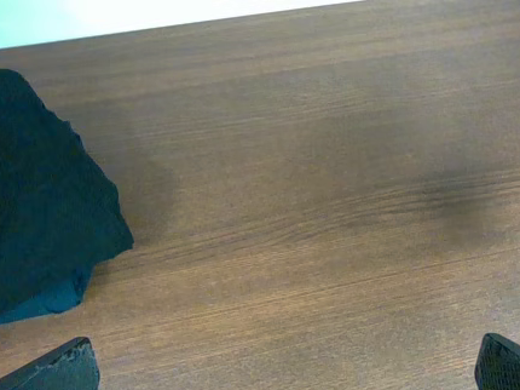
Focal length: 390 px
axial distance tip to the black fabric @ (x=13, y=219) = 25 centimeters
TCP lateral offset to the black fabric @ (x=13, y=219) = left by 25 centimeters
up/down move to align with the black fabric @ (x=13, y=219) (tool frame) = down by 8 centimeters
